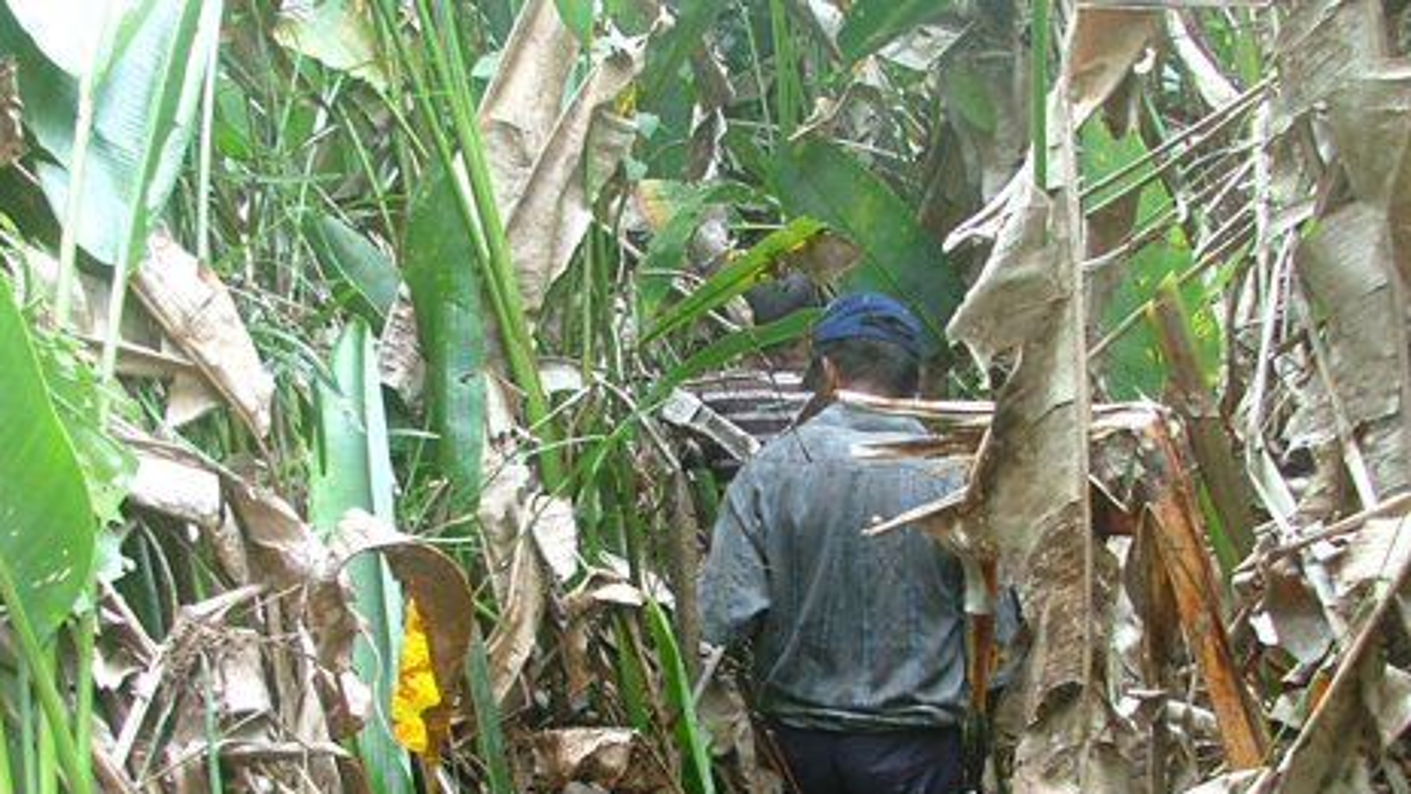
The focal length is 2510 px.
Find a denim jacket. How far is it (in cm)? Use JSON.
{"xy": [837, 582], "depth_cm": 496.5}
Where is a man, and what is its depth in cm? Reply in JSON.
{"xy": [859, 670], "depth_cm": 498.5}
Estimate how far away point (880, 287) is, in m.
5.048
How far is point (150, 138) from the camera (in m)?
3.317
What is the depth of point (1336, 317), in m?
3.239
